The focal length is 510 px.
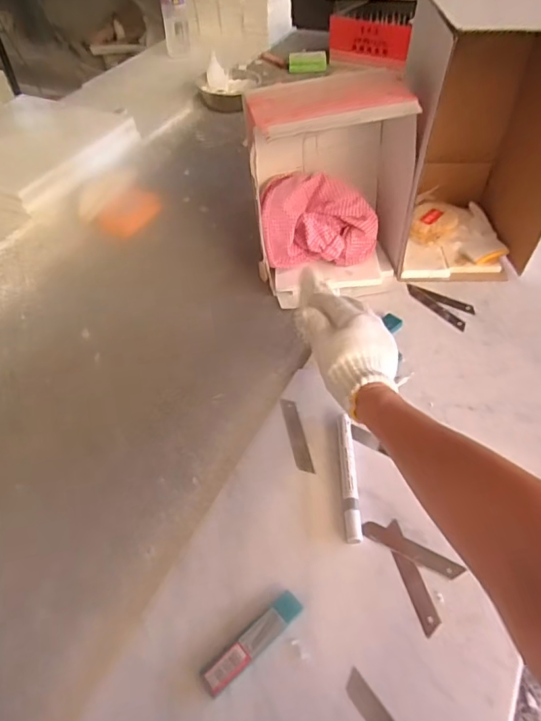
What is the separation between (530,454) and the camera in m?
0.550

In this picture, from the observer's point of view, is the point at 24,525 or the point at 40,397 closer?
the point at 24,525

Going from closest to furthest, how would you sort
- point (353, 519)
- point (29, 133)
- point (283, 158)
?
point (353, 519), point (283, 158), point (29, 133)

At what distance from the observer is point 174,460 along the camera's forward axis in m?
0.560

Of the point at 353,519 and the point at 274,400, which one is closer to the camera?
the point at 353,519

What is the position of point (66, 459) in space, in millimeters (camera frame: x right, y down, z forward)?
(-226, 109, 560)

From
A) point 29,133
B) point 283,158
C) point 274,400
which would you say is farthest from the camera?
point 29,133

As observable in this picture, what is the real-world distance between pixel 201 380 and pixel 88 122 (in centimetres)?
69.8

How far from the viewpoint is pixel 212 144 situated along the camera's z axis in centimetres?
101.1

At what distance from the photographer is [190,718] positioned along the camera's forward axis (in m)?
0.394

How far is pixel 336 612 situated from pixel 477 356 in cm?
35.8

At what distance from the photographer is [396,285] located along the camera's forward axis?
2.352ft

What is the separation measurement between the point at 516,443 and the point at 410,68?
0.491m

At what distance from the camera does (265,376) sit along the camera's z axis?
61.7 centimetres

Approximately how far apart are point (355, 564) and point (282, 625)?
3.36 inches

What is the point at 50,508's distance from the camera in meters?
0.520

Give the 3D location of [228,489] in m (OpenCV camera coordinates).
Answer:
(-0.044, 0.134, 0.526)

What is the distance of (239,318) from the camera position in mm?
675

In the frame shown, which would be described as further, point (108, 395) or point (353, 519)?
point (108, 395)

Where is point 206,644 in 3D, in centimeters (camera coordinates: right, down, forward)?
(-5.4, 24.0, 42.8)

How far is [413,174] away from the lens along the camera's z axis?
2.061 feet

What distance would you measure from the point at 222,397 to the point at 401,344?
0.774ft

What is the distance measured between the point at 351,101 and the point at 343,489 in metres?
0.427
